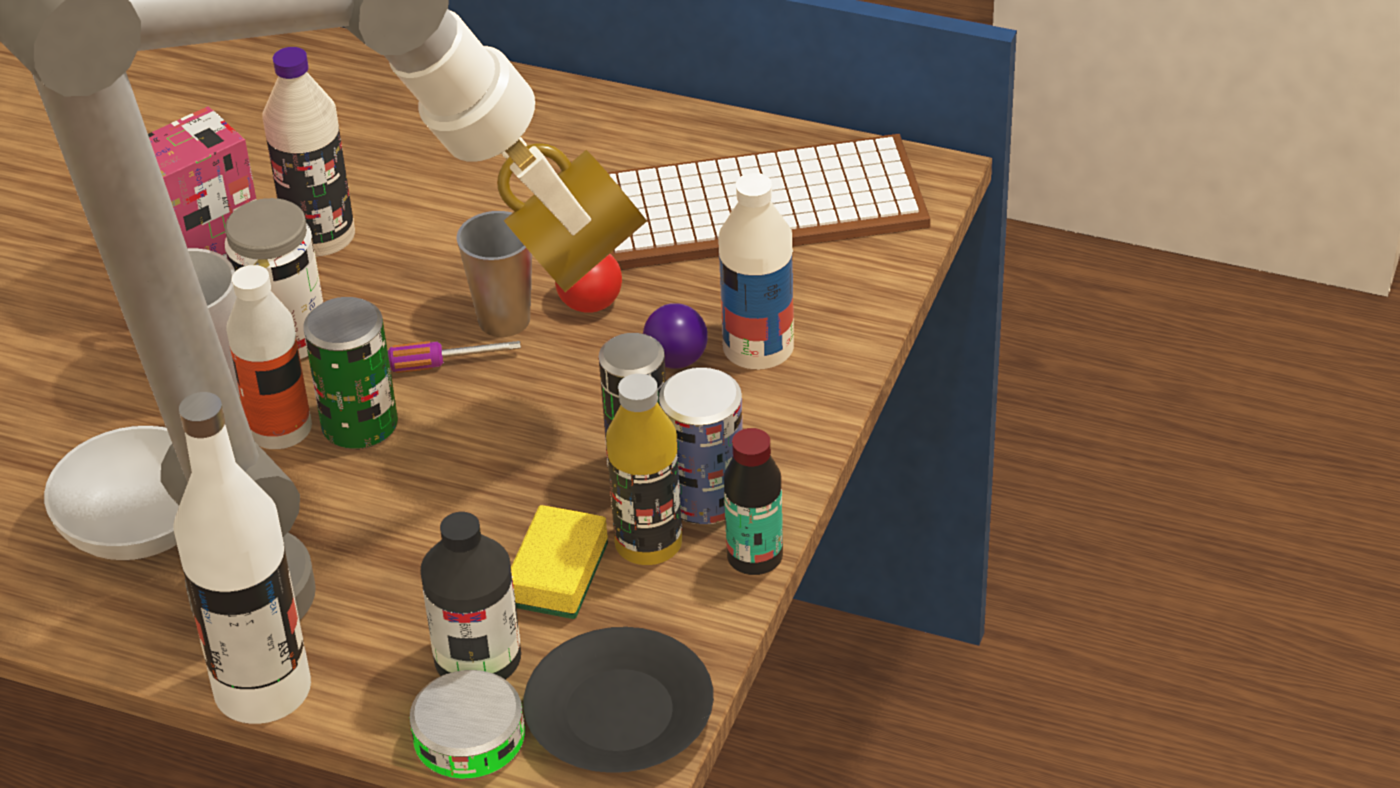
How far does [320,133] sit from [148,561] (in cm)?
43.1

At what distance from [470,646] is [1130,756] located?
3.577 feet

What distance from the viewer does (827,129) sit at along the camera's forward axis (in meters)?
2.613

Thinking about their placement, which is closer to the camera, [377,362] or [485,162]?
[377,362]

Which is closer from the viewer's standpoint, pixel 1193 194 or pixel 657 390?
pixel 657 390

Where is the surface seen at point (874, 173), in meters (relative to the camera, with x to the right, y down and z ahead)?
(0.163, -0.206, 2.534)

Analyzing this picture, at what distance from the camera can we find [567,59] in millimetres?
2699

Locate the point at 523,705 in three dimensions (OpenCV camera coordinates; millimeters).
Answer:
(-135, 238, 2073)

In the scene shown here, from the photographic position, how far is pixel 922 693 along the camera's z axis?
3.009m

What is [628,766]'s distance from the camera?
2027 mm

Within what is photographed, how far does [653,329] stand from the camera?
234.0cm

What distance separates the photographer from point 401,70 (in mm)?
1994

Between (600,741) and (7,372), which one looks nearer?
(600,741)

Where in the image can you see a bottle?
(237,576)

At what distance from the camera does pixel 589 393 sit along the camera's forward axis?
92.61 inches

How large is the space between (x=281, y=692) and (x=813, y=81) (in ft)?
2.825

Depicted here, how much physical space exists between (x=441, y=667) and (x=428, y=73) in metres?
0.464

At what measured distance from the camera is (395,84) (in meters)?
2.691
